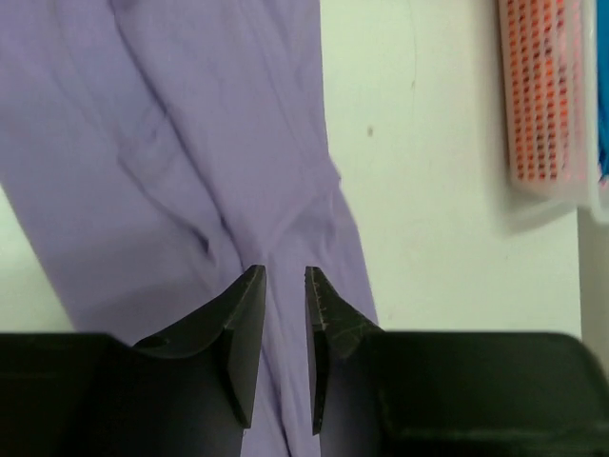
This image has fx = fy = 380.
Horizontally, is the gripper to the left or right of the cloth located at (166, 164) in the frame?
right
Using the wrist camera's axes, express the position of the cloth located at (166, 164) relative to the white basket located at (548, 35) as left/right, up/down and forward/back distances.
left: 33.6 cm, then down: 15.0 cm, then back: 12.2 cm
